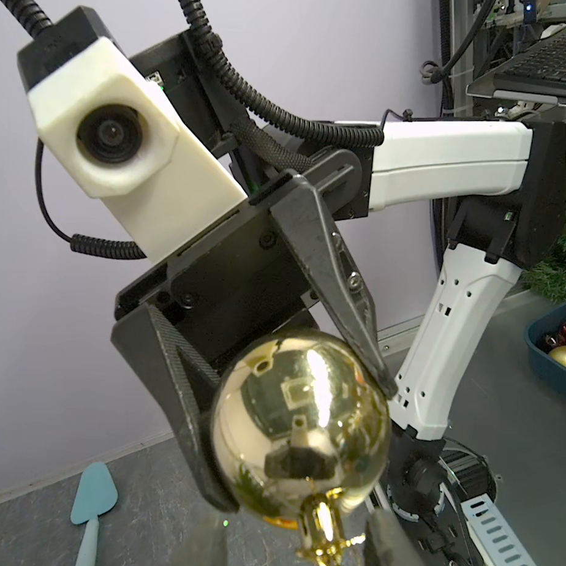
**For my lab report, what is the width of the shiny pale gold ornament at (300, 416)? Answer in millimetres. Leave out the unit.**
48

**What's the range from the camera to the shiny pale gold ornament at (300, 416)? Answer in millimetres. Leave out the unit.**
105

